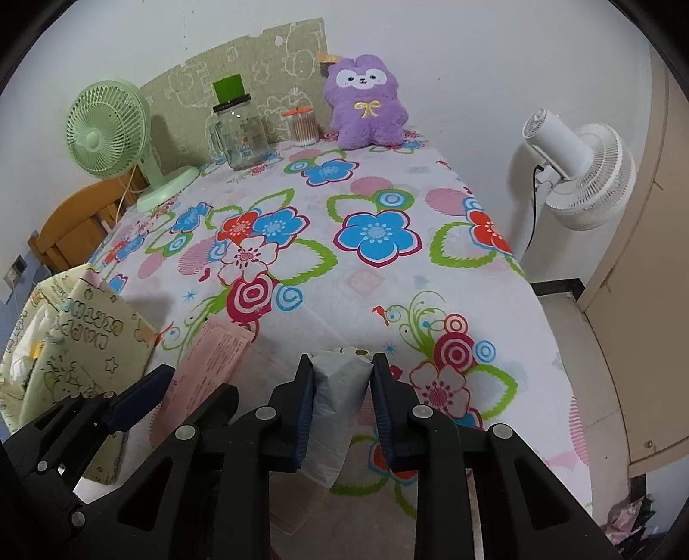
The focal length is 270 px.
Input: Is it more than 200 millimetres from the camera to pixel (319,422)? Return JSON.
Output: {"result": false}
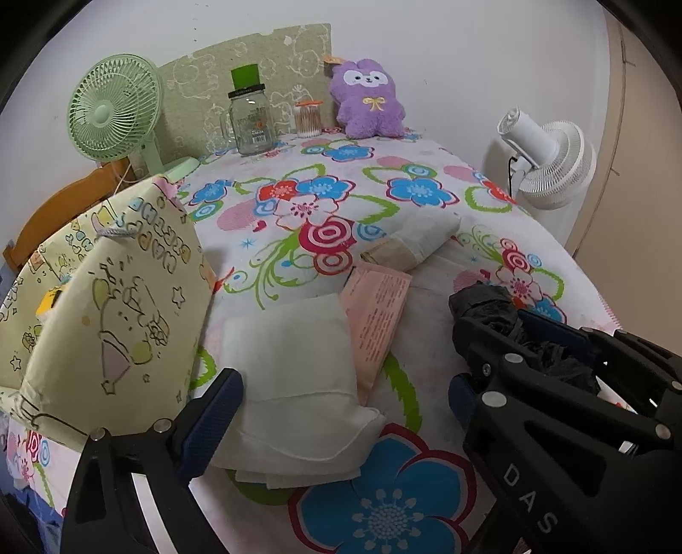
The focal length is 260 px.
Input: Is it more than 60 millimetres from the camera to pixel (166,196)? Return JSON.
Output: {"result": true}
